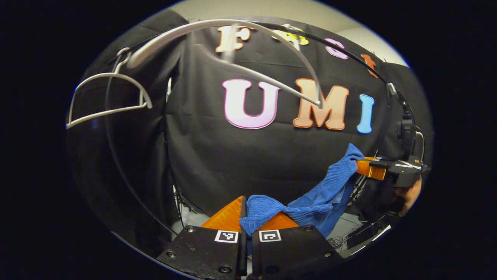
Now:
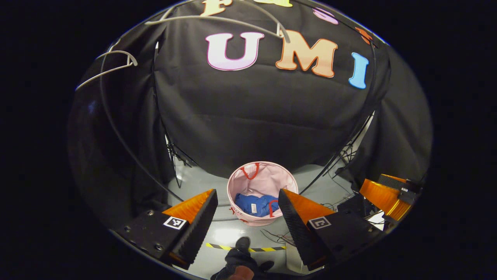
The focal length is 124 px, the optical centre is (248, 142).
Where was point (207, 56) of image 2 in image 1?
[225, 108]
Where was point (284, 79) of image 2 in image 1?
[299, 138]
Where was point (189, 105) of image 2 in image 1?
[202, 159]
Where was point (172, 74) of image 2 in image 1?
[185, 123]
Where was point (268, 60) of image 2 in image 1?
[286, 118]
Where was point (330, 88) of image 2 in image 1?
[340, 139]
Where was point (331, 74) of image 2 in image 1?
[342, 126]
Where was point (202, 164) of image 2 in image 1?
[208, 212]
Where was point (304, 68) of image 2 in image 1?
[319, 124]
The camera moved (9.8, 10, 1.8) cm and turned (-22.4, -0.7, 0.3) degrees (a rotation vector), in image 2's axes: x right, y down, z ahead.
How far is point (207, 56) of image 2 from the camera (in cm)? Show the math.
Same point in image 1: (225, 108)
Lens distortion: too large to triangulate
Estimated depth ~ 48.4 cm
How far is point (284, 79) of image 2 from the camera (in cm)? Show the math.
Same point in image 1: (299, 138)
Lens distortion: too large to triangulate
Estimated depth ~ 53.2 cm
